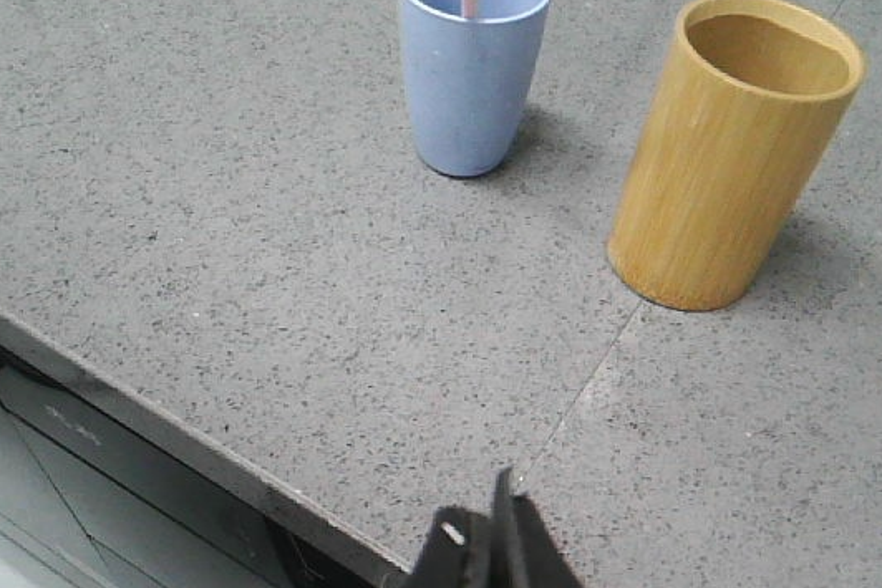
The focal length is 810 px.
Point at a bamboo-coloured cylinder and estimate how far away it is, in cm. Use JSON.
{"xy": [700, 179], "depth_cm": 36.2}
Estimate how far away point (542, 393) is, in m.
0.386
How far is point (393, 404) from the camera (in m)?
0.375
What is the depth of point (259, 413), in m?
0.366
